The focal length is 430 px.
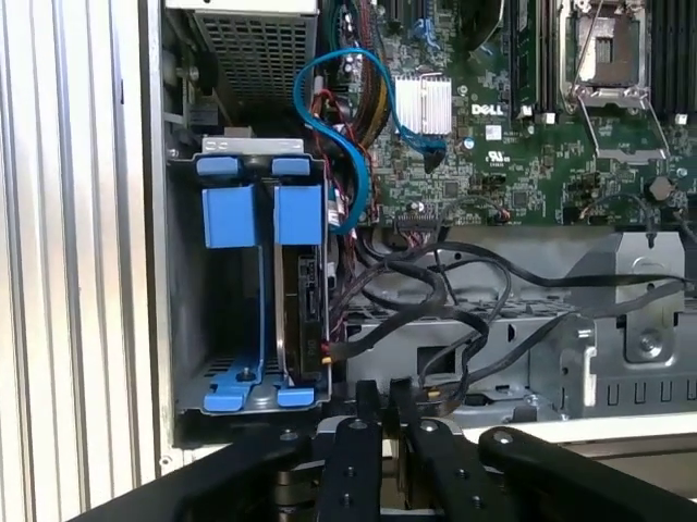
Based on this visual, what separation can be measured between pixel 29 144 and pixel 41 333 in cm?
14.4

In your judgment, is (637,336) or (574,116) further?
(574,116)

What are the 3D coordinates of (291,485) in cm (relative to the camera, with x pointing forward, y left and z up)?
(10.0, 1.3, -5.1)

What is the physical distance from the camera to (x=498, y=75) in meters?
0.343

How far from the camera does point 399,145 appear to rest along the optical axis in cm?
33.5

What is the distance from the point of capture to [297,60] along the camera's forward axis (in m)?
0.224

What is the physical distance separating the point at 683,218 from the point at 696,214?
12 mm

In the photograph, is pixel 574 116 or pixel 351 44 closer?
pixel 351 44

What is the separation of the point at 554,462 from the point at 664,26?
422 mm

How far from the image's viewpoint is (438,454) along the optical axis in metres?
0.098

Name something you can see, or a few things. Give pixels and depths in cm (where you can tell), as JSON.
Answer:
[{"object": "disk", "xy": [302, 309], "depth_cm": 20.0}, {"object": "black wire", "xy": [436, 288]}, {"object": "blue cable", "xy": [327, 131]}]

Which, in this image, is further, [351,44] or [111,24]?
[111,24]

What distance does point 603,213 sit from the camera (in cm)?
36.0

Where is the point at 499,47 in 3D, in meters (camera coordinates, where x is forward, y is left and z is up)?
(0.341, -0.121, 0.176)

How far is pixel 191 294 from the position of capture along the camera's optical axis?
8.86 inches

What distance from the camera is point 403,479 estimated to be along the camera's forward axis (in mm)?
110

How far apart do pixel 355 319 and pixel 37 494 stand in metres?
0.286

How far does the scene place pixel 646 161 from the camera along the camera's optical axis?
322 mm
